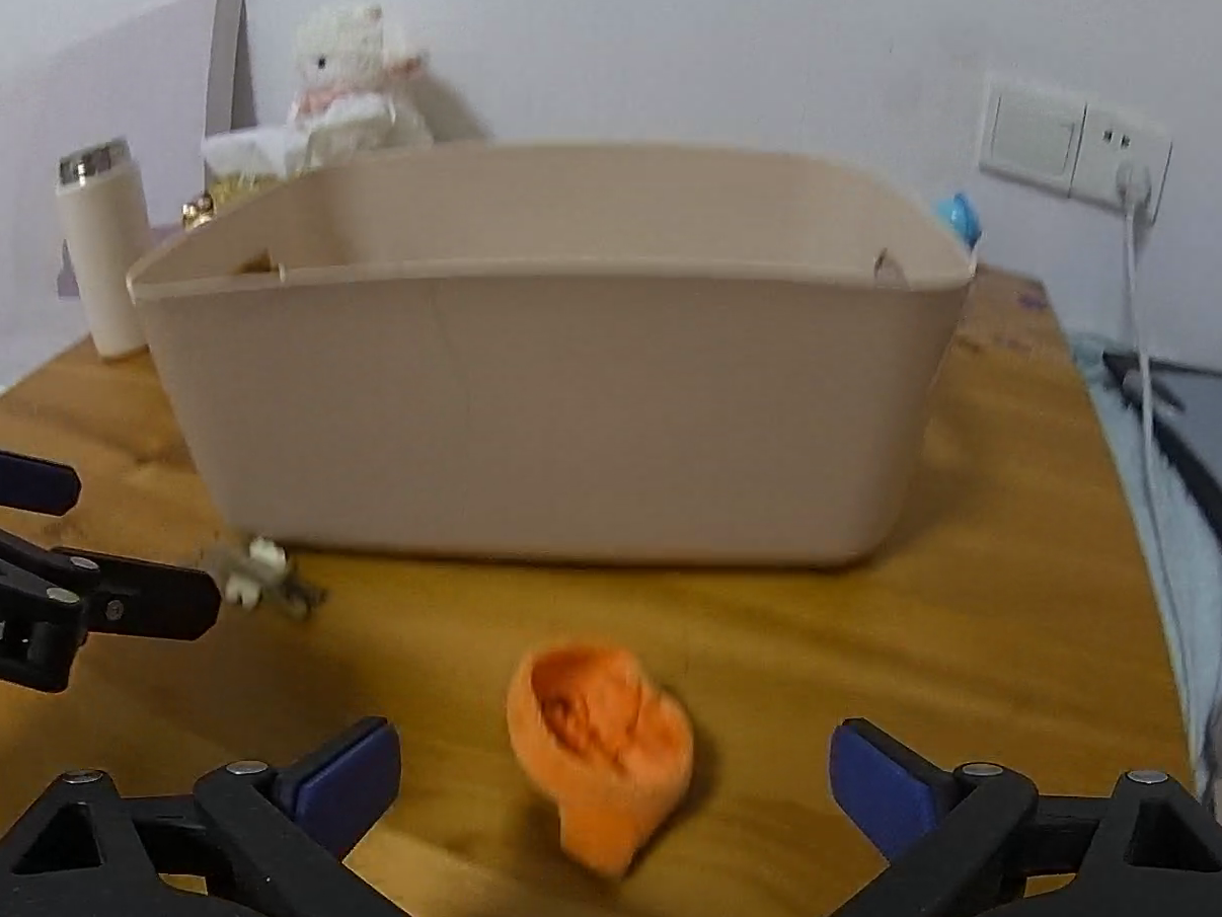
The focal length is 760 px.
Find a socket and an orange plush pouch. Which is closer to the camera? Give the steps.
Socket: at (1117, 137), depth ≈ 47.3 cm
Orange plush pouch: at (599, 736), depth ≈ 19.4 cm
Comparison: 19.4 < 47.3
Closer: orange plush pouch
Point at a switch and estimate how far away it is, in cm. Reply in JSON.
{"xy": [1033, 132], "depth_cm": 50.2}
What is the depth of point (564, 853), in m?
0.190
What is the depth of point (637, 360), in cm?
20.7
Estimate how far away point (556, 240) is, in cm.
37.2
